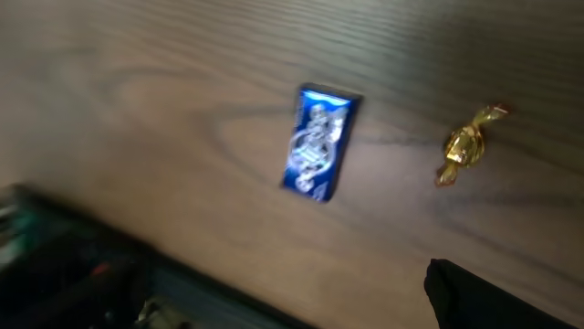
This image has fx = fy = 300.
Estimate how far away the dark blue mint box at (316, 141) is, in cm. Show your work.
Physical size: about 3.7 cm
Edge pixels: (293, 134), (344, 149)
Size in the image = sqrt((344 - 293)^2 + (149 - 134)^2) = 53 px
Depth = focal length * physical size / size in the image = 300 * 3.7 / 53 = 20.9 cm
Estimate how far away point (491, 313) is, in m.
0.071
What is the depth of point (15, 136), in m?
0.387
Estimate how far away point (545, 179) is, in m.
0.180
